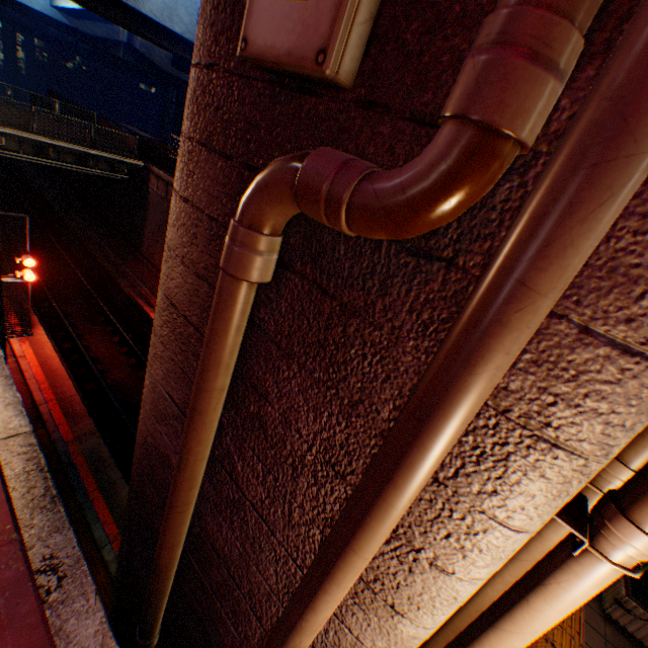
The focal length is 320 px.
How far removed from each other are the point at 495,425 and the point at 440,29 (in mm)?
1417

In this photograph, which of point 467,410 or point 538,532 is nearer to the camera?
point 467,410

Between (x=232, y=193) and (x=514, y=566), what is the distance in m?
2.97

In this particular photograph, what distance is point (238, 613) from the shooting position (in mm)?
2504

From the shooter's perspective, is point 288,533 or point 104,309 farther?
point 104,309

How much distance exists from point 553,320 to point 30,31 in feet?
306

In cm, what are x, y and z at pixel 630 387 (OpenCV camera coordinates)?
(93, 19, 99)

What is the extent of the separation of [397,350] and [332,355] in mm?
356

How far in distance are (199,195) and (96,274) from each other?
23.5 metres

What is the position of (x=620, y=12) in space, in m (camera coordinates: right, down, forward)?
(0.78, -0.82, 0.86)

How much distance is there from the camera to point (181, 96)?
54.8m

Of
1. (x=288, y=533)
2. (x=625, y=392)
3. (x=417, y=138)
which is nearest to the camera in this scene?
(x=625, y=392)

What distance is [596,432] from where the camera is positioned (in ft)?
3.47

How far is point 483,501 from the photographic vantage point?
1268 millimetres

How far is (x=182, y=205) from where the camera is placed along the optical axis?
231 cm

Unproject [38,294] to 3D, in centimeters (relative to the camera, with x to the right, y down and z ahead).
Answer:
(-1528, -160, 1738)

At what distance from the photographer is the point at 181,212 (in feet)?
7.64

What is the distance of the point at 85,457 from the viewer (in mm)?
9750

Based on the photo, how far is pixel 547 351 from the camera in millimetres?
1058

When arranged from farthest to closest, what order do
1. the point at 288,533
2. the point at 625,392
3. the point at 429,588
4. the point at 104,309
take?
the point at 104,309, the point at 288,533, the point at 429,588, the point at 625,392

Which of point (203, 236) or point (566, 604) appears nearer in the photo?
point (566, 604)

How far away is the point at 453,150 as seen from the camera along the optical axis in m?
0.86

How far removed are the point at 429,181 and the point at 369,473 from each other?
0.98 meters
